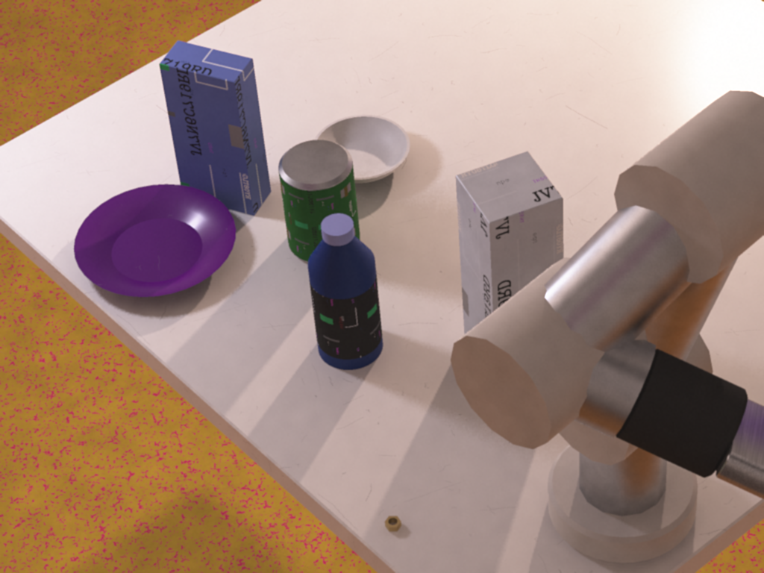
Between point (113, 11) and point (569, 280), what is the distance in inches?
94.33

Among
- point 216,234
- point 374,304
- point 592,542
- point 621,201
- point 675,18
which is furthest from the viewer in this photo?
point 675,18

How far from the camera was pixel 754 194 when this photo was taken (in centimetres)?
153.9

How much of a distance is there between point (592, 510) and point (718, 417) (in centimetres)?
32.9

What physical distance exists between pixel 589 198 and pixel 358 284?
33.9 cm

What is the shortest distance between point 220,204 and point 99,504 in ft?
3.050

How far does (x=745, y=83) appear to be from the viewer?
92.21 inches

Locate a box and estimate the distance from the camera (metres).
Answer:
[216, 124], 2.169 metres

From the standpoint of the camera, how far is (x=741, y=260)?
2.150 metres

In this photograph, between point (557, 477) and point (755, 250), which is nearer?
point (557, 477)

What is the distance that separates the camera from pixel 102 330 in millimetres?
3284

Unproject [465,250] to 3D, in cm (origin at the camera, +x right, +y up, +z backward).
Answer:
(7.7, 3.4, -200.1)

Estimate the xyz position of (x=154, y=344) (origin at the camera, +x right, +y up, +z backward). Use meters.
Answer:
(-0.224, -0.057, -2.121)

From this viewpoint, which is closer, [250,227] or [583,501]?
[583,501]

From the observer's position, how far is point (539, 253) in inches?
76.97

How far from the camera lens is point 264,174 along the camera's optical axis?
7.345 ft

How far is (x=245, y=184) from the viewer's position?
2.214 metres

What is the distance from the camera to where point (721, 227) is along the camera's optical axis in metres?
1.520

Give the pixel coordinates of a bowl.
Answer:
(369, 144)
